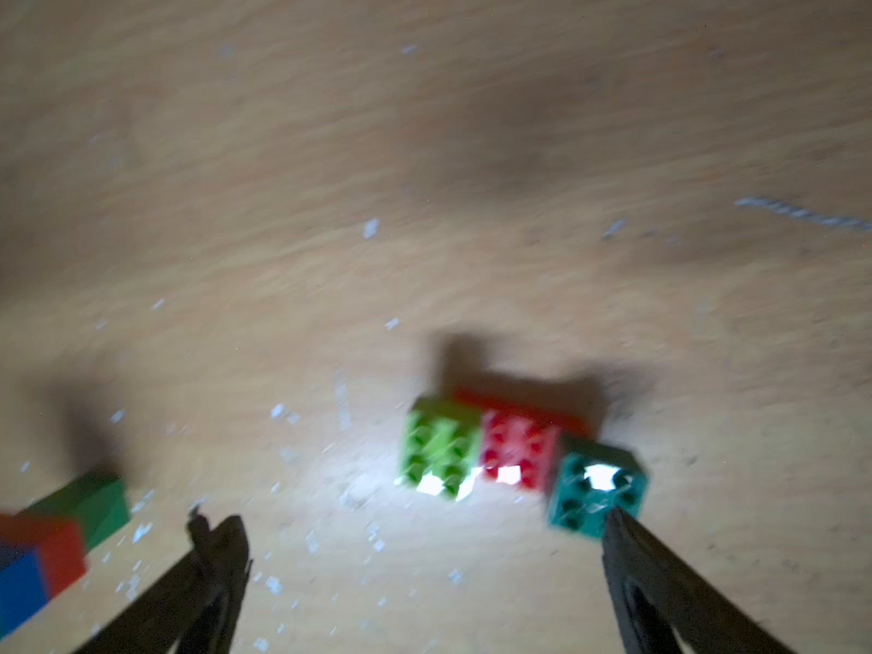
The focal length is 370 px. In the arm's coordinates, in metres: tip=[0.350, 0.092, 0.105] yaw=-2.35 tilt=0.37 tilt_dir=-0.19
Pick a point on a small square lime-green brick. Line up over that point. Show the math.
Small square lime-green brick: at (444, 425)
Where the gripper would land: (447, 436)
Offset right in the image ≈ -0.001 m
Offset up in the image ≈ 0.004 m
Image right, in the arm's axes = (cos(yaw), sin(yaw)) = (cos(-2.35), sin(-2.35)) = (-0.703, -0.711)
Image up, in the arm's axes = (-sin(yaw), cos(yaw)) = (0.711, -0.703)
Move = offset right * image right + offset up * image up = -0.001 * (-0.703, -0.711) + 0.004 * (0.711, -0.703) = (0.004, -0.002) m
Target = tip + move = (0.350, 0.092) + (0.004, -0.002) = (0.354, 0.090) m
Distance to move = sqrt(0.004^2 + (-0.002)^2) = 0.004 m
Lined up before the move (within 0.02 m)? 0.004 < 0.02, so yes
